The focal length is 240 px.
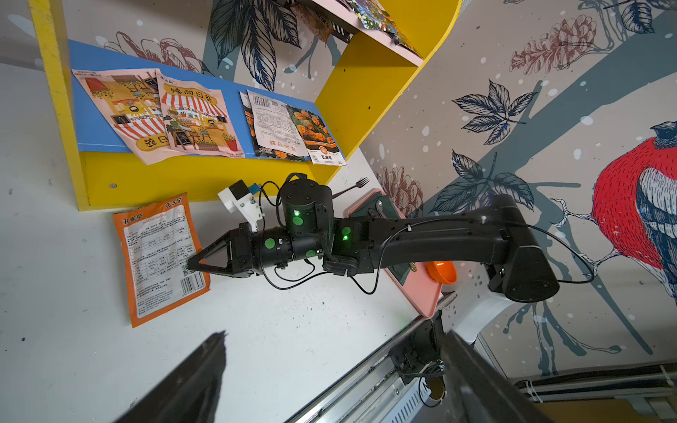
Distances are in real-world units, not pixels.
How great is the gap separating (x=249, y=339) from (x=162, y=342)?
0.415 feet

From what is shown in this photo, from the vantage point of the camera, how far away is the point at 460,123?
79.7 cm

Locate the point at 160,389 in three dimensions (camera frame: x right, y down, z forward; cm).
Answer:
(-4.9, 4.8, 6.7)

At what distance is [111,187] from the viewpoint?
0.408m

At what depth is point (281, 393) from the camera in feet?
1.304

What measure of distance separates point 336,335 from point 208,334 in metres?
0.249

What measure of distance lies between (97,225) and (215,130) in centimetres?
23.1

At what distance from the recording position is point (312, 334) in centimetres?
48.0

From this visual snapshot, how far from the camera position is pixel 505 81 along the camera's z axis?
2.286ft

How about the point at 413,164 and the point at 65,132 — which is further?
the point at 413,164

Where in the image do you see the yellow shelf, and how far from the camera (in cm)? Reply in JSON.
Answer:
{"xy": [60, 108], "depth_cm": 25.6}

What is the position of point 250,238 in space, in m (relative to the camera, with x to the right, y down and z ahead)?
(-0.122, 0.044, 0.349)

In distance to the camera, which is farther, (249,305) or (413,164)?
(413,164)

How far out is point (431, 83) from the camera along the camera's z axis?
85.4 centimetres

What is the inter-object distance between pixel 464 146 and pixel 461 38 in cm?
32.7

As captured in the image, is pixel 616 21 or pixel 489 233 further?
pixel 616 21

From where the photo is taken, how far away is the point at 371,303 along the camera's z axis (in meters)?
0.607

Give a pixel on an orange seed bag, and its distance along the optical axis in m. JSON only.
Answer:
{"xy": [161, 256], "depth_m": 0.400}

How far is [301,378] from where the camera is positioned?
427 mm
